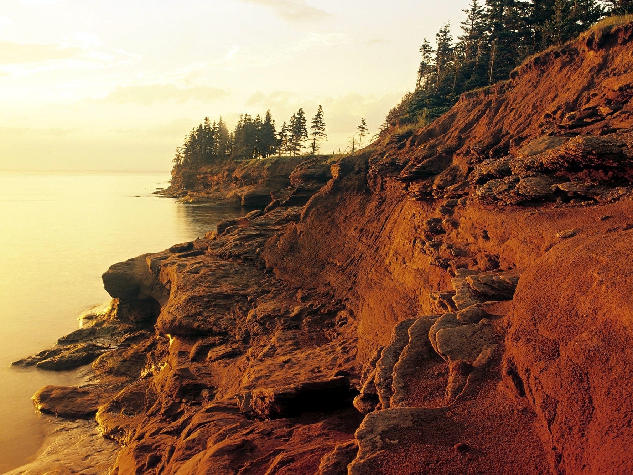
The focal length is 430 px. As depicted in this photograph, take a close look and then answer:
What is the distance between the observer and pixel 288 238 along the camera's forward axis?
17.6 metres

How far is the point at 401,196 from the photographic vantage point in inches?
623

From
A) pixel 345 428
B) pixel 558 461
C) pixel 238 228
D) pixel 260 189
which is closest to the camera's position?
pixel 558 461

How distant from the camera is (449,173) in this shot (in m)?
13.4

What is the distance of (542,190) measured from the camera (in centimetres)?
925

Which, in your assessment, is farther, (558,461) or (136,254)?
(136,254)

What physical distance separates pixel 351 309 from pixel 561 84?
9.78 m

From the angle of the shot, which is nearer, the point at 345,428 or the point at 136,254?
the point at 345,428

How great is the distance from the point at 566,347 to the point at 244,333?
393 inches

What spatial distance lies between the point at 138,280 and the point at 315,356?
11.4 metres

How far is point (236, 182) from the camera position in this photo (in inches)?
2388

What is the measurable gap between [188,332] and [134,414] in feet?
9.52

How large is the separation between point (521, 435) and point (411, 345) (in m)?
2.03

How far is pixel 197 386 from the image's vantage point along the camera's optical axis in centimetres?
1139

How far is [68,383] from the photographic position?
49.0 feet

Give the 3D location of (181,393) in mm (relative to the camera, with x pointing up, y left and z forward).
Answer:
(-4108, 3557, 11144)

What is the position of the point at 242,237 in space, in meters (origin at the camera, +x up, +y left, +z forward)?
(0.02, 3.31, 18.97)

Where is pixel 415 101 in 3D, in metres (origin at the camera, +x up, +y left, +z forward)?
(8.44, -6.15, 26.36)

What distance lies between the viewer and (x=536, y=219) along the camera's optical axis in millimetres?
8944

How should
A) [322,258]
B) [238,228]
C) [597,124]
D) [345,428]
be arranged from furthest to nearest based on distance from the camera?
[238,228], [322,258], [597,124], [345,428]

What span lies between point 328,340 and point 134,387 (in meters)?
6.35

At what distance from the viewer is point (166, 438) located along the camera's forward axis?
929 centimetres
